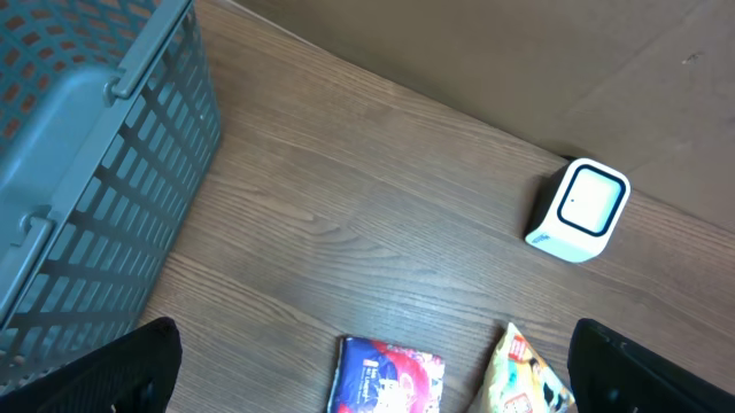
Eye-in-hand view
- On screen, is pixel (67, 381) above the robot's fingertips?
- no
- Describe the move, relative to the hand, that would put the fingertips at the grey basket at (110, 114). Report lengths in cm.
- 17.6 cm to the left; 1.8 cm up; 18.4 cm forward
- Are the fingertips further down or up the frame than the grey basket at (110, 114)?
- down
